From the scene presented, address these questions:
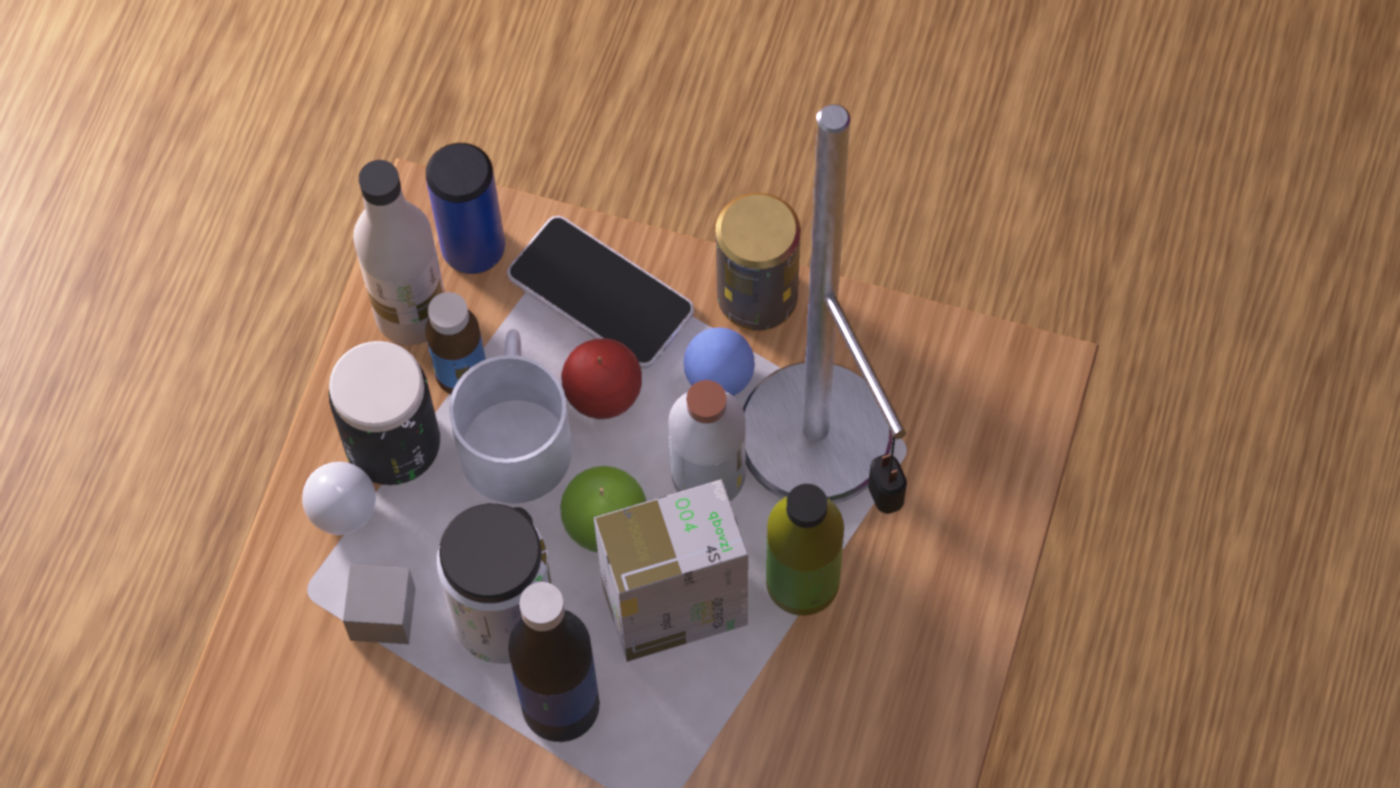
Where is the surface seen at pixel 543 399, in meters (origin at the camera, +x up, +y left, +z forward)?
(-0.004, 0.124, 2.290)

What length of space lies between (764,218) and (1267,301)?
0.96 metres

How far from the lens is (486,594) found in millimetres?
2091

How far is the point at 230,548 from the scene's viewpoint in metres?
2.93

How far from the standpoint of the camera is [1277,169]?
3.09 metres

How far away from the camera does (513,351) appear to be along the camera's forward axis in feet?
7.38

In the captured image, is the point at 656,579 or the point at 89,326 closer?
the point at 656,579

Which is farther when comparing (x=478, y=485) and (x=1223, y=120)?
(x=1223, y=120)

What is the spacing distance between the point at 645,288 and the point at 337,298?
2.550ft

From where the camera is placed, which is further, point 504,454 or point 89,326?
point 89,326

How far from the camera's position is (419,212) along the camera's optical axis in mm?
2211

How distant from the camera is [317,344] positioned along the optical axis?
9.912 ft

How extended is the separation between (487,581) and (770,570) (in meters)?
0.23

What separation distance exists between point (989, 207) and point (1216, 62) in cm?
30.9

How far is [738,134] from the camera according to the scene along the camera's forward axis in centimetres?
311.5

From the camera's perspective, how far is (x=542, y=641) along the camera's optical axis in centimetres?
202.7

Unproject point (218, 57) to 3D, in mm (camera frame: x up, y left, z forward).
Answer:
(368, 527, 3163)
